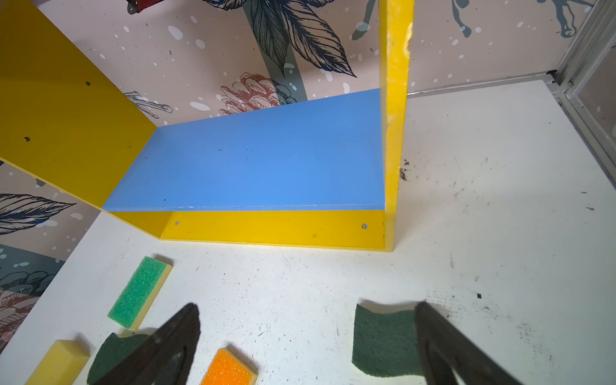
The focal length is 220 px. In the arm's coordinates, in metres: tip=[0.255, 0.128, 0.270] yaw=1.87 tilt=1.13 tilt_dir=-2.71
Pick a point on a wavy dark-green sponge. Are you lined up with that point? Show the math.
Wavy dark-green sponge: at (383, 340)
Going straight down, the gripper lands at: (355, 345)
Gap right in the picture ≈ 0.037 m
Gap up in the picture ≈ 0.003 m
Picture right, in the arm's axes = (cos(yaw), sin(yaw)) = (cos(1.87), sin(1.87)) = (-0.295, 0.956)
Picture up, in the arm's axes = (-sin(yaw), cos(yaw)) = (-0.956, -0.295)
Move = gap right * picture right + gap up * picture up = 0.037 * (-0.295, 0.956) + 0.003 * (-0.956, -0.295) = (-0.014, 0.034) m
Goal = tip + move = (0.255, 0.128) + (-0.014, 0.034) = (0.241, 0.162) m
Distance to move = sqrt((-0.014)^2 + 0.034^2) = 0.037 m
Lined up (within 0.02 m)? 0.037 >= 0.02, so no
